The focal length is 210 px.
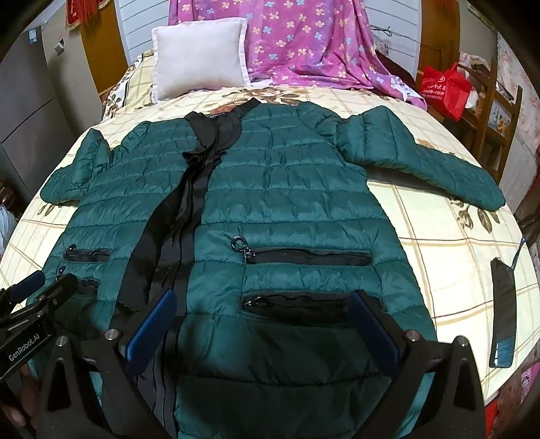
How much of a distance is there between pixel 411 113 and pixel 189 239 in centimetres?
74.2

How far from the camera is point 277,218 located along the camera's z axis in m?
0.195

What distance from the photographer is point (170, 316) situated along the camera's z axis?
3.91 inches

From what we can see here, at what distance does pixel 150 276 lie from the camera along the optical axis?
0.550ft

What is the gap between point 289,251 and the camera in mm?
174

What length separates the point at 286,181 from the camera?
22.9 centimetres

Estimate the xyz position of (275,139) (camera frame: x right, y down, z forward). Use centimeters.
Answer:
(2.4, -14.2, 29.9)

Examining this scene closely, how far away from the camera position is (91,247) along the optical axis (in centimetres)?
19.3

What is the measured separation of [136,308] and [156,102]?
0.866 m

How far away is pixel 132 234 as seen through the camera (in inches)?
7.65

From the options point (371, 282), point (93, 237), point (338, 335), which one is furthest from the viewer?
point (93, 237)

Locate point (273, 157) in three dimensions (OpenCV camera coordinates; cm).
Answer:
(1.8, -10.0, 26.8)

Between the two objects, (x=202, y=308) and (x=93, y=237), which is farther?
(x=93, y=237)

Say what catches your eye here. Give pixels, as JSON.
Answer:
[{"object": "dark phone", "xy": [503, 311]}, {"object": "red bag", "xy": [446, 88]}]

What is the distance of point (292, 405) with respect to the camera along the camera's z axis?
9.6 cm

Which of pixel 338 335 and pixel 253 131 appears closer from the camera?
pixel 338 335

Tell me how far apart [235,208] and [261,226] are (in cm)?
3.4

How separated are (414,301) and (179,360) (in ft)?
0.633
